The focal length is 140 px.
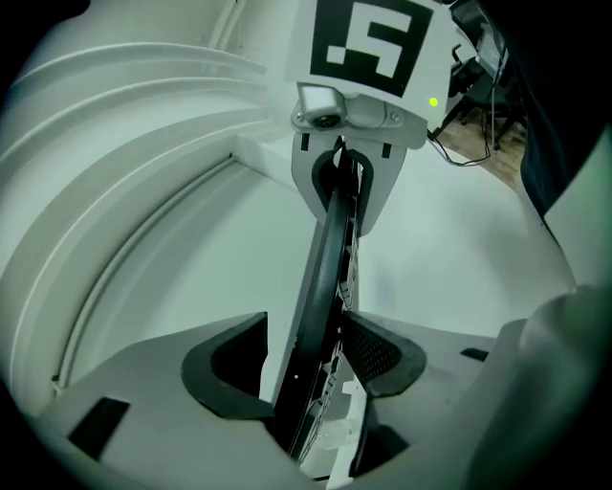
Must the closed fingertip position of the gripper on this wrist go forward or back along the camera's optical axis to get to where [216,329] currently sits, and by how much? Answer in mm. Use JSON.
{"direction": "back", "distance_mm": 40}

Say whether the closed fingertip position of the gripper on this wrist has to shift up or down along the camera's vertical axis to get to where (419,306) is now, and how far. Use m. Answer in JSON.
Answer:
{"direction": "down", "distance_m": 0.102}

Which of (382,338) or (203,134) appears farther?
(203,134)

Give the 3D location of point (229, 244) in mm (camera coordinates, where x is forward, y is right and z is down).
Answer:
(647, -365, 3)

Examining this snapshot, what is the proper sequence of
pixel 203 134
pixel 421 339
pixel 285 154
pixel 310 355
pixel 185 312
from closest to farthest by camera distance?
pixel 421 339
pixel 310 355
pixel 185 312
pixel 203 134
pixel 285 154

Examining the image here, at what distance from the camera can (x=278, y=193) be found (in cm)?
104.5

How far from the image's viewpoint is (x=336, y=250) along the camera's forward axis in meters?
0.10

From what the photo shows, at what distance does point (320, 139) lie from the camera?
108mm

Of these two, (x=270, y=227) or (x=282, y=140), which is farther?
(x=282, y=140)

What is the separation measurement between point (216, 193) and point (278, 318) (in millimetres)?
791

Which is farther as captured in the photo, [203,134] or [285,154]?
[285,154]

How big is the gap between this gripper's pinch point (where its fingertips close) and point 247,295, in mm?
531

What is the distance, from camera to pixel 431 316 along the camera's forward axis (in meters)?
0.25

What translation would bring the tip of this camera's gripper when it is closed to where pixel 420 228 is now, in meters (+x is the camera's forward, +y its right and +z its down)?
(0.285, 0.365, -0.105)

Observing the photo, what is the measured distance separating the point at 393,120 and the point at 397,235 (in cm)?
50.2

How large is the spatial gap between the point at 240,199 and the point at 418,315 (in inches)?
39.14

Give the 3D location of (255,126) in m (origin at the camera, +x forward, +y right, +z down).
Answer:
(1.132, -0.477, -1.135)

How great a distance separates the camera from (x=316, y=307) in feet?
0.30

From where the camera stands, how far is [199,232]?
610mm

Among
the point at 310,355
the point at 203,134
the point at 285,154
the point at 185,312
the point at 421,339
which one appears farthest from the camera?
the point at 285,154

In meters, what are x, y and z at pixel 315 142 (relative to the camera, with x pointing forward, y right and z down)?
(0.112, 0.009, -0.090)

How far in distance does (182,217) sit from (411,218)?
3.354 feet

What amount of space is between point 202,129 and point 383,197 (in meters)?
1.16

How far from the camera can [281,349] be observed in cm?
47.9

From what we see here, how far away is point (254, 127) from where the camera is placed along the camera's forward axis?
3.665ft

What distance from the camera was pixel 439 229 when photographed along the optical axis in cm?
32.8

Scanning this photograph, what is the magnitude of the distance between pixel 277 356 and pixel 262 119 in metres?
2.07
